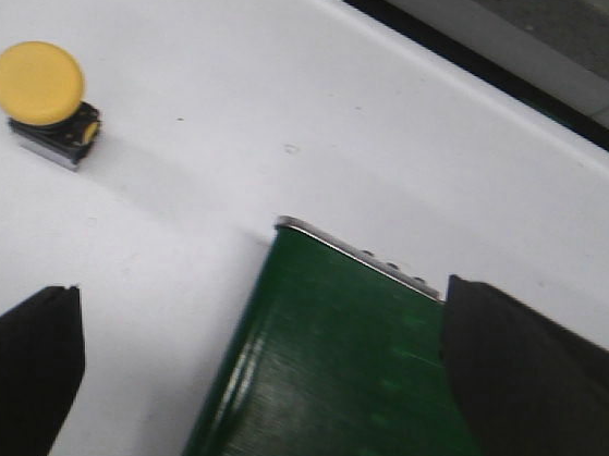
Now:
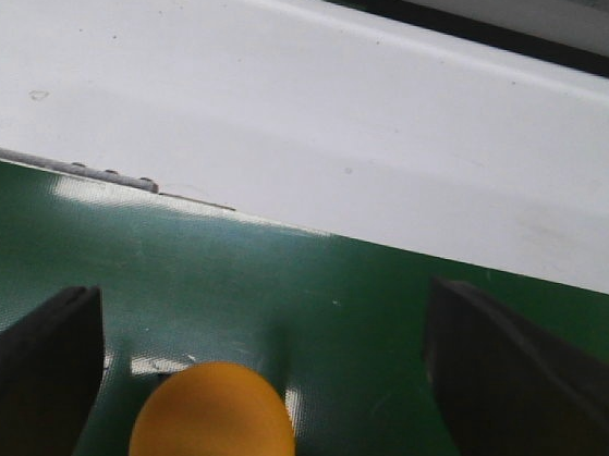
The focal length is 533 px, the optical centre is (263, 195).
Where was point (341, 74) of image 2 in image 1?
[542, 187]
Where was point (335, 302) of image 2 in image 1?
hidden
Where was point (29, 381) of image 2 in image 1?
on the gripper
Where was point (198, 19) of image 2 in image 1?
[429, 105]
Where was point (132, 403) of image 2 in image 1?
out of view
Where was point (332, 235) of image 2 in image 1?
hidden
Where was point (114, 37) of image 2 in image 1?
[358, 108]
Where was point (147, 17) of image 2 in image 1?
[387, 95]
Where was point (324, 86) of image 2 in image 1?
[526, 195]
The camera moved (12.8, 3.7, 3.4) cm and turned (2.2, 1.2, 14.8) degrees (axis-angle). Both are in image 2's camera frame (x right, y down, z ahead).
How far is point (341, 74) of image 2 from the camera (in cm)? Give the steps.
Match in image 1: (542, 187)
Lens distortion: small
With the camera's turn undone = (542, 187) rotated by (-2.2, -1.2, -14.8) degrees = (519, 139)
Parallax in x = 519 - 341 = 178 px
Pixels from centre = 519 - 263 = 256 px
Depth = (focal length × move right - pixels from centre × move ahead) / parallax = (533 × 12.8 - 256 × 3.4) / 178 = (6822.4 - 870.4) / 178 = 5952 / 178 = 33.4 cm
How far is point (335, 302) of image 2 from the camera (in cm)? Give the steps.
Match in image 1: hidden, so can't triangulate
Depth by eye ≈ 21.5 cm
